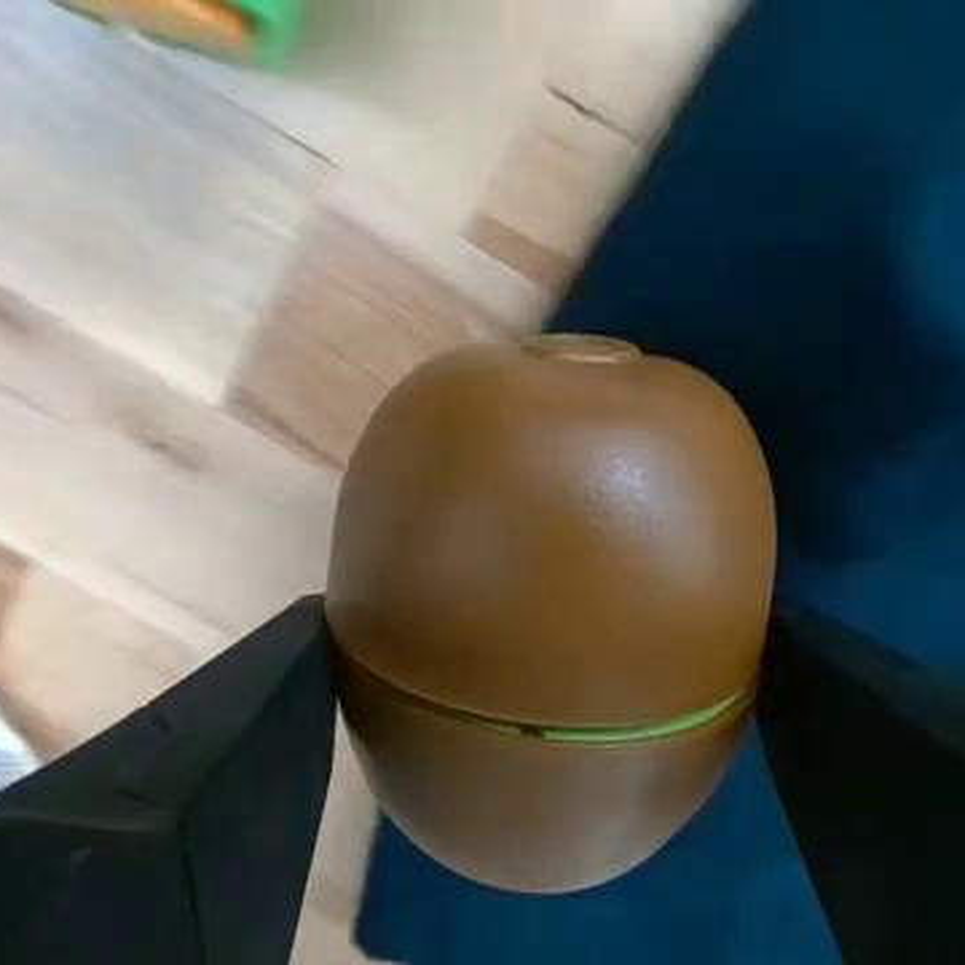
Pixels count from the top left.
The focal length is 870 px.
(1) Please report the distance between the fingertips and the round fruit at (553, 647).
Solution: The distance from the fingertips to the round fruit at (553, 647) is 0.026 m.
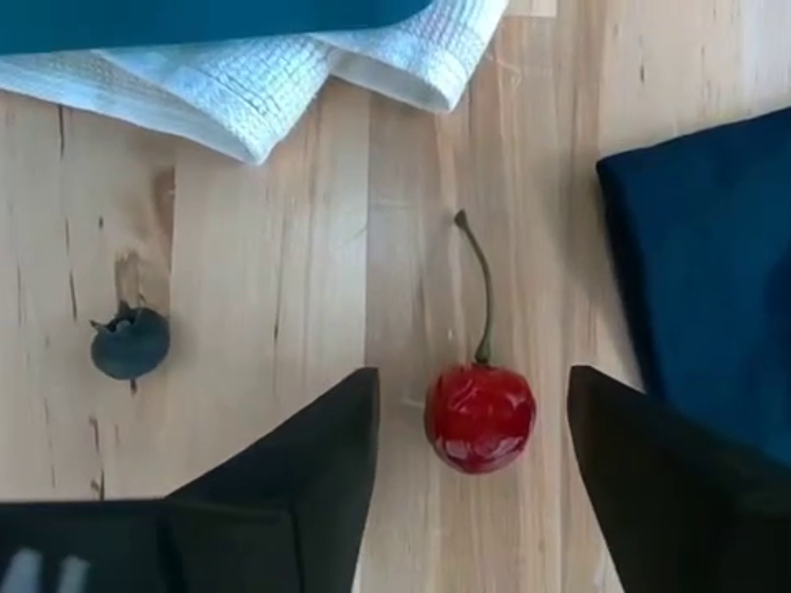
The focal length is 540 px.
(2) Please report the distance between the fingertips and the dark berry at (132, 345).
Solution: The distance from the fingertips to the dark berry at (132, 345) is 0.072 m.
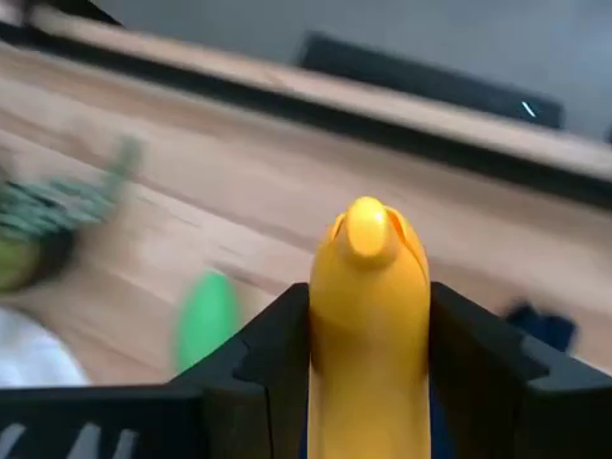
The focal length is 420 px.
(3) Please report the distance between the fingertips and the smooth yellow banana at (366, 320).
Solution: The distance from the fingertips to the smooth yellow banana at (366, 320) is 0.022 m.
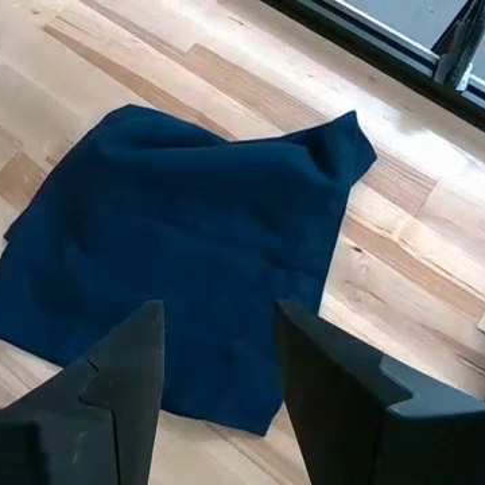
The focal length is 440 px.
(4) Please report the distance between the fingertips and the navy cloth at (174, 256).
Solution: The distance from the fingertips to the navy cloth at (174, 256) is 0.201 m.
